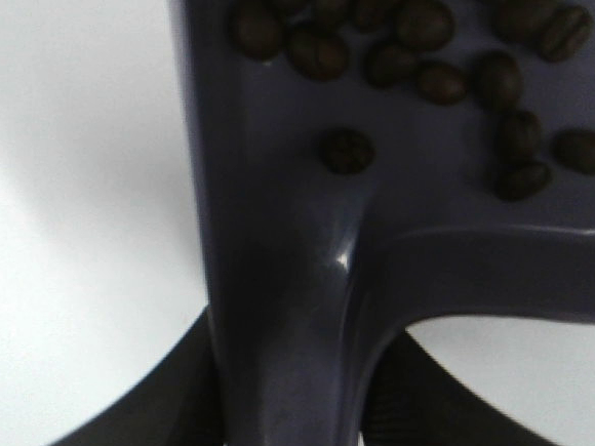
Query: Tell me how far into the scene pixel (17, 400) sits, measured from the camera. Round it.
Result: ~8 in
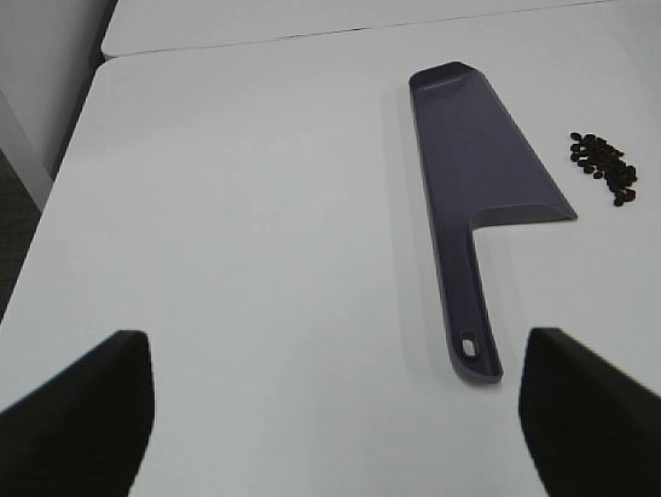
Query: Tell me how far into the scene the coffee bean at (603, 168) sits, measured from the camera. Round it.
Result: ~20 in
